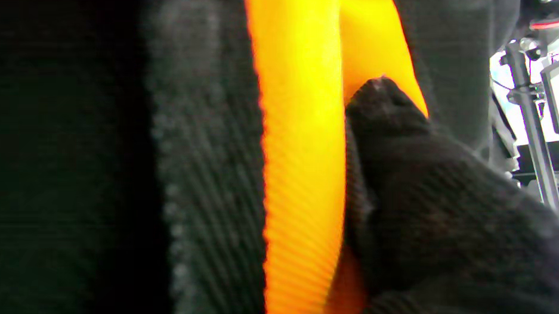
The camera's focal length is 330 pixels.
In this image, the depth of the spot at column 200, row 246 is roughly 5.3 cm.
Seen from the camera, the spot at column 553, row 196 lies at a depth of 86.4 cm.
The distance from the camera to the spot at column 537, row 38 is 24.6 cm.
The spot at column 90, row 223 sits 5.0 cm from the camera.
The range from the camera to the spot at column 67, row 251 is 4.9 cm.
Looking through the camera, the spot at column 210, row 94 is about 5.3 cm away.
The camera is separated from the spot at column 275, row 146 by 5.7 cm.
